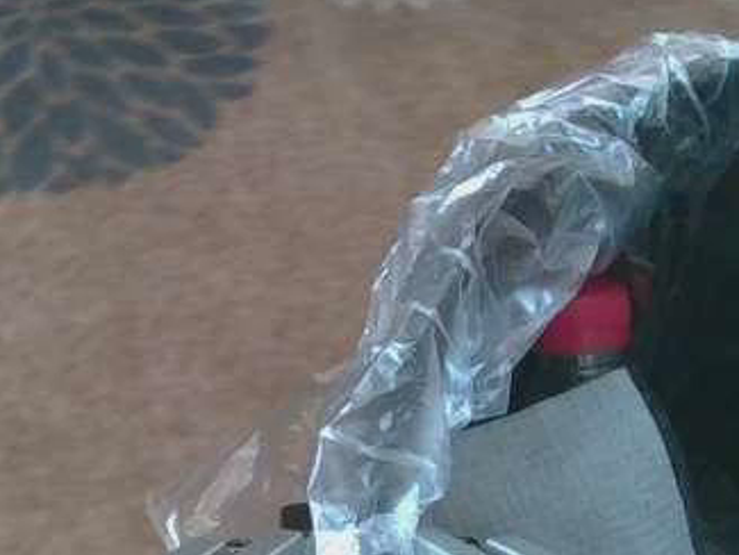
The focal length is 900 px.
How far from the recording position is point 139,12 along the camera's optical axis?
0.715 metres

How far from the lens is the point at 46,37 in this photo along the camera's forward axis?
0.679m

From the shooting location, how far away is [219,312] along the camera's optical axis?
579 millimetres

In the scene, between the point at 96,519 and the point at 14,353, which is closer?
the point at 96,519

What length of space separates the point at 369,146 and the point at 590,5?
28.7 centimetres

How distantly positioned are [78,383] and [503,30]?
47.8cm

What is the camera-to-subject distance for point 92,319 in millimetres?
557

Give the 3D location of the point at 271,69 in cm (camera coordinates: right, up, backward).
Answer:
(-7.8, 16.4, -71.0)

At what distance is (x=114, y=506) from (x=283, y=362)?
138mm

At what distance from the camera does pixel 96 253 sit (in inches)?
22.99

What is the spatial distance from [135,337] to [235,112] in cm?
20.7

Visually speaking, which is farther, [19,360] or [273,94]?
[273,94]

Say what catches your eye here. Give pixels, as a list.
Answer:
- grey sheet (585, 485)
- clear crinkled wrapper (496, 303)

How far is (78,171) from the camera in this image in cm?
61.7

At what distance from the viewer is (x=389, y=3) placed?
0.780 metres

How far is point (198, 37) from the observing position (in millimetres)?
713

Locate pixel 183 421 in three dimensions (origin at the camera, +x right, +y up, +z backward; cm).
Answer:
(-11.3, -8.7, -53.2)

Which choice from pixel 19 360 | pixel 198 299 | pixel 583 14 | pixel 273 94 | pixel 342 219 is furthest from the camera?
pixel 583 14
